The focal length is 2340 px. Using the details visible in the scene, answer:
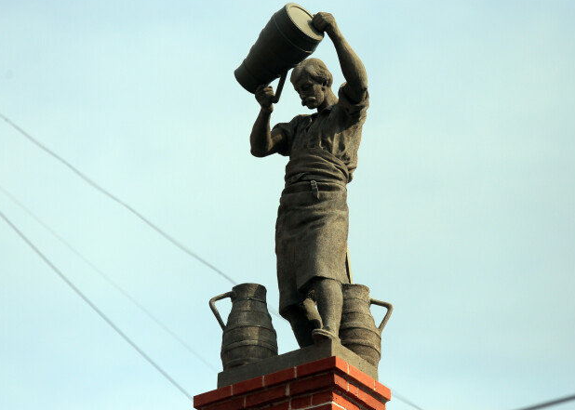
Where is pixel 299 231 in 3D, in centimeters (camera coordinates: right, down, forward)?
(9, 21, 1858)

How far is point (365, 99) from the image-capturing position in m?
18.9

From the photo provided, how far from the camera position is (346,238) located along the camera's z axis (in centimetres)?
1872

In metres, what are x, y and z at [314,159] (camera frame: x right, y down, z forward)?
(0.22, -0.37, 19.00)

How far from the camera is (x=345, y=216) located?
18.8m

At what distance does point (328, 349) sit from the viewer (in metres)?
17.3

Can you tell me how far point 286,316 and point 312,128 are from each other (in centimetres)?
171

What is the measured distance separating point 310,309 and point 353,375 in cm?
120

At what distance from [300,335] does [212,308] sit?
0.76 metres

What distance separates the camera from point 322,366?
56.0 feet

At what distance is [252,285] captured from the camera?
18929 mm

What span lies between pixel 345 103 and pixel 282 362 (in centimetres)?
240

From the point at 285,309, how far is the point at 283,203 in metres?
0.98

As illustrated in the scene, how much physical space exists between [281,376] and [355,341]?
96 cm

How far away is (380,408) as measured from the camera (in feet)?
58.8

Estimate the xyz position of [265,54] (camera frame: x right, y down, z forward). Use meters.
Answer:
(-0.18, -1.25, 19.39)

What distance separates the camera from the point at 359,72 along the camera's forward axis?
18.5 meters

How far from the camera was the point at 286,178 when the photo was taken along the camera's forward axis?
19.3 meters
